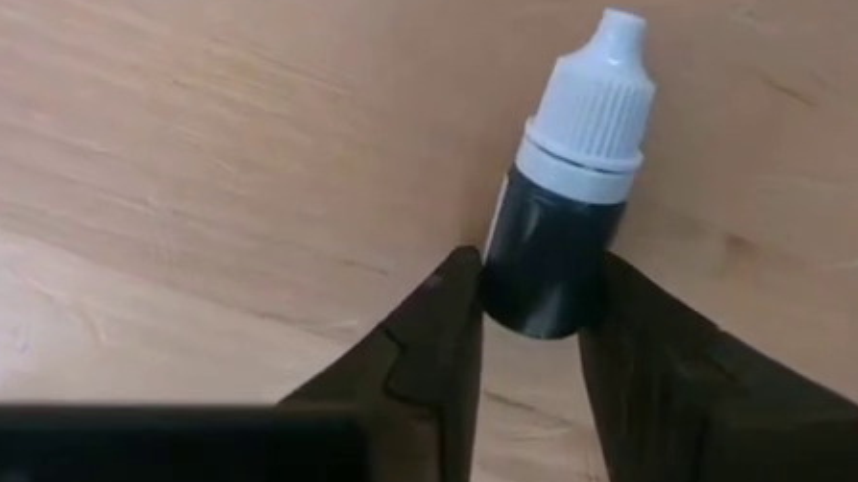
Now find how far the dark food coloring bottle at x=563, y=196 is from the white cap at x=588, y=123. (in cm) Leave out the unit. 1.1
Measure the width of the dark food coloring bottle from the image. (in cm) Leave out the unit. 1.7
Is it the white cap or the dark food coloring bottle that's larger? dark food coloring bottle
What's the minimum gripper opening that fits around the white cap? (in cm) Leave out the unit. 1.6
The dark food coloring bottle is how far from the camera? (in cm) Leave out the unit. 9.2
